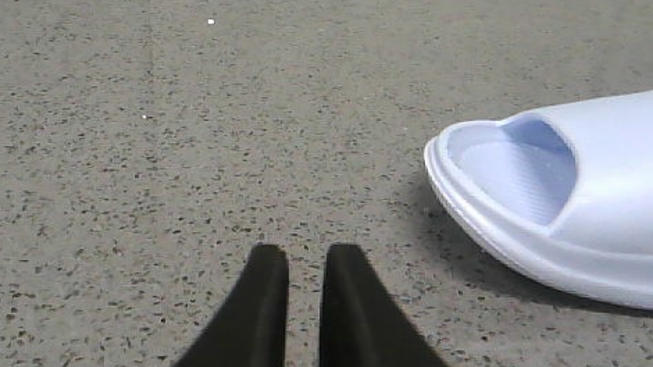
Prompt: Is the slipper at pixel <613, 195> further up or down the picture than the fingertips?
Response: The slipper at pixel <613, 195> is further up in the picture.

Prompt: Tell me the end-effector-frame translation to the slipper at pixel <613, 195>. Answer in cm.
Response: It's 10.1 centimeters to the right, 3.7 centimeters down and 10.1 centimeters forward.

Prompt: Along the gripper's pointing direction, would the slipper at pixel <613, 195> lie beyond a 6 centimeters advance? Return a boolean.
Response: true

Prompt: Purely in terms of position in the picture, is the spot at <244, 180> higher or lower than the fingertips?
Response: The spot at <244, 180> is higher in the picture.

